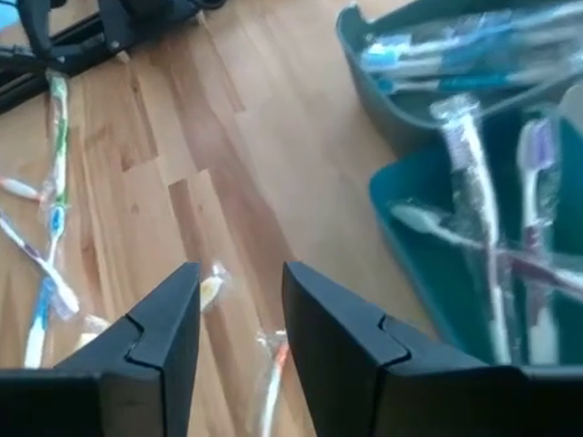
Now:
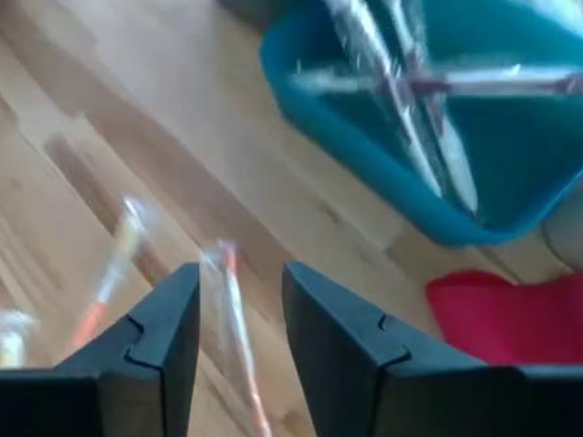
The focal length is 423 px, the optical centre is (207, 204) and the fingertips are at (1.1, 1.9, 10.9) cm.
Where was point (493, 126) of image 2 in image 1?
out of view
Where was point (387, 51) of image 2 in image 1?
[497, 223]
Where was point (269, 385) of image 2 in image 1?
out of view
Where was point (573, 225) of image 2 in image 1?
out of view
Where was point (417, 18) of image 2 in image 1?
[548, 198]
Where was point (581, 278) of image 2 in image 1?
out of view
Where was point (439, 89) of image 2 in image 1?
[546, 278]
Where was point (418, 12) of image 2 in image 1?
[552, 193]
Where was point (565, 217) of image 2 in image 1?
out of view
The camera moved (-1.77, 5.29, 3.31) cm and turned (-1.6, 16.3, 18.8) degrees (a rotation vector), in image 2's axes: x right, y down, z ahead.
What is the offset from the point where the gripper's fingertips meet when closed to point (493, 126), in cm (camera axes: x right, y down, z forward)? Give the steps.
Same point in image 1: out of view, so can't triangulate
Depth ≈ 26.2 cm
Right of the camera ≈ 18.0 cm
Down from the camera ≈ -4.9 cm
Offset = (right, down, depth) − fingertips = (18.0, -4.9, 26.2) − (1.1, 1.9, 10.9) = (16.9, -6.8, 15.3) cm
Between the fingers? no
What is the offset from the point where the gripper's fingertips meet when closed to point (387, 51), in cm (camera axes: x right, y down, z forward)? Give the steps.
Same point in image 1: (497, 223)
Lens distortion: small
With the camera's turn undone = (497, 223) rotated by (1.6, -16.3, -18.8) degrees = (338, 145)
Parallax in y = 145 − 51 = 94 px
Pixels from centre = 145 − 204 = -59 px
Depth = (focal length × move down − pixels from centre × move ahead) / parallax = (423 × 5.29 − (-59) × 3.31) / 94 = (2237.67 − (-195.29)) / 94 = 2432.96 / 94 = 25.9 cm
Right of the camera ≈ 11.2 cm
Down from the camera ≈ -9.5 cm
Offset = (right, down, depth) − fingertips = (11.2, -9.5, 25.9) − (1.1, 1.9, 10.9) = (10.1, -11.4, 15.0) cm
Between the fingers? no
